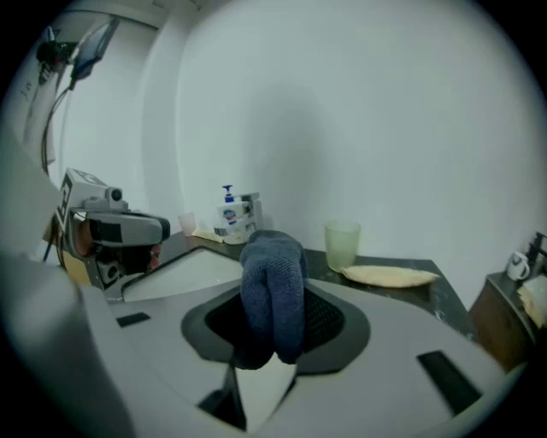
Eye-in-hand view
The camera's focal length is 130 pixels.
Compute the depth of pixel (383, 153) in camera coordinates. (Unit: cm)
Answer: 25.0 centimetres
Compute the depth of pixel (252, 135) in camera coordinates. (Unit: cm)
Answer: 39.6 centimetres
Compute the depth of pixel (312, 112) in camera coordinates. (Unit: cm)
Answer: 29.9 centimetres
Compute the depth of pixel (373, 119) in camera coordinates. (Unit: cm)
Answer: 23.5 centimetres
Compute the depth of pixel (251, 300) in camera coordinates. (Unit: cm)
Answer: 7.8 centimetres
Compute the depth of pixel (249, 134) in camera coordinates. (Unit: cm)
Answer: 39.9 centimetres
